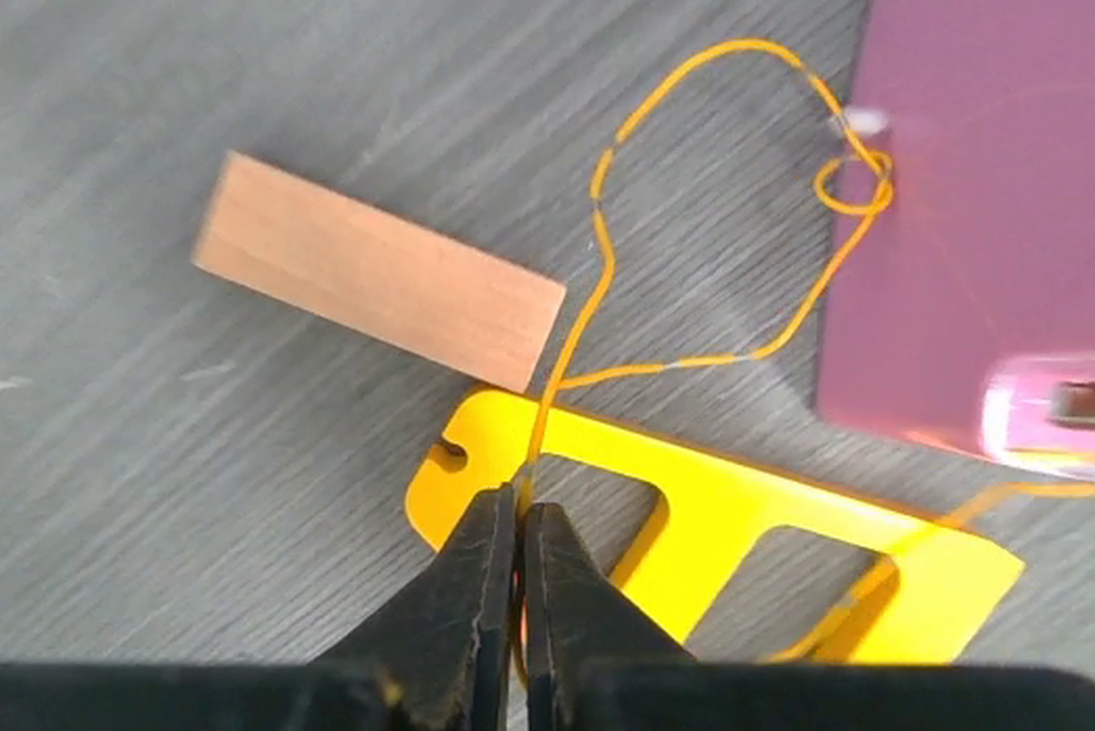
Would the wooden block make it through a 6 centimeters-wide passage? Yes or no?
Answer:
Yes.
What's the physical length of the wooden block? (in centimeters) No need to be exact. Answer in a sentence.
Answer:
It measures roughly 7 centimeters.
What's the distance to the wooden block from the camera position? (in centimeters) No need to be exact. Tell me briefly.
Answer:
19 centimeters from the camera.
